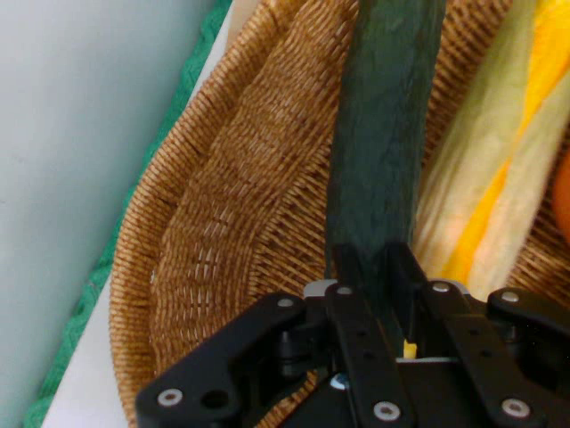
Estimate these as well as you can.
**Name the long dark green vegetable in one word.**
Cucumber

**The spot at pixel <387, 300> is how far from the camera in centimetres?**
It's 18.8 centimetres away.

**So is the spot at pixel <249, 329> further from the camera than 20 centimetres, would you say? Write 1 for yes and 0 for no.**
0

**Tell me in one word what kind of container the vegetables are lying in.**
Basket

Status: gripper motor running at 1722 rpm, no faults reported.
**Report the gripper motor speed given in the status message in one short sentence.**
The gripper motor is running at 1722 rpm.

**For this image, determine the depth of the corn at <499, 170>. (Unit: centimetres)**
The depth is 23.1 centimetres.

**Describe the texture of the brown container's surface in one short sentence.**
It has a woven, ridged wicker texture.

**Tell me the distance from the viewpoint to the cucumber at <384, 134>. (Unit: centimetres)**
Looks like 19.4 centimetres.

